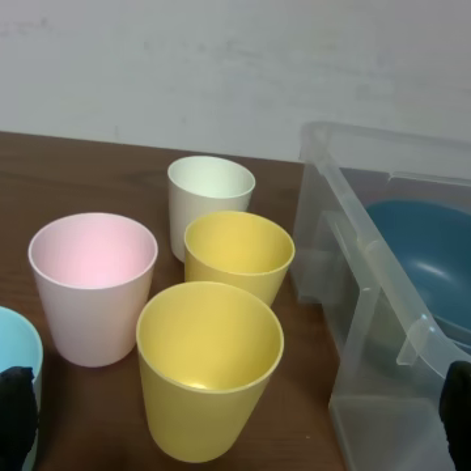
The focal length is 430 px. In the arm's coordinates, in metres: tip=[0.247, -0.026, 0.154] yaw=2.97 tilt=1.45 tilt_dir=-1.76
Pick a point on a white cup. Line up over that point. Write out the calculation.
White cup: pixel (211, 182)
Where the gripper would land: below the image
Error right in the image ≈ -0.002 m
Error up in the image ≈ 0.293 m
Image right, in the arm's axes = (cos(yaw), sin(yaw)) = (cos(2.97), sin(2.97)) = (-0.985, 0.171)
Image up, in the arm's axes = (-sin(yaw), cos(yaw)) = (-0.171, -0.985)
Move = error right × image right + error up × image up = -0.002 × (-0.985, 0.171) + 0.293 × (-0.171, -0.985) = (-0.048, -0.289) m
Goal = tip + move = (0.247, -0.026) + (-0.048, -0.289) = (0.199, -0.315) m
Length of the move = √((-0.048)² + (-0.289)²) = 0.293 m
Lined up before the move (within 0.02 m)? 0.293 ≥ 0.02, so no
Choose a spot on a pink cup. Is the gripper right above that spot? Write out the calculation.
Pink cup: pixel (92, 254)
Where the gripper would land: below the image
Error right in the image ≈ -0.079 m
Error up in the image ≈ 0.179 m
Image right, in the arm's axes = (cos(yaw), sin(yaw)) = (cos(2.97), sin(2.97)) = (-0.985, 0.171)
Image up, in the arm's axes = (-sin(yaw), cos(yaw)) = (-0.171, -0.985)
Move = error right × image right + error up × image up = -0.079 × (-0.985, 0.171) + 0.179 × (-0.171, -0.985) = (0.047, -0.190) m
Goal = tip + move = (0.247, -0.026) + (0.047, -0.190) = (0.294, -0.216) m
Length of the move = √(0.047² + (-0.190)²) = 0.196 m
Lined up (within 0.02 m)? 0.196 ≥ 0.02, so no
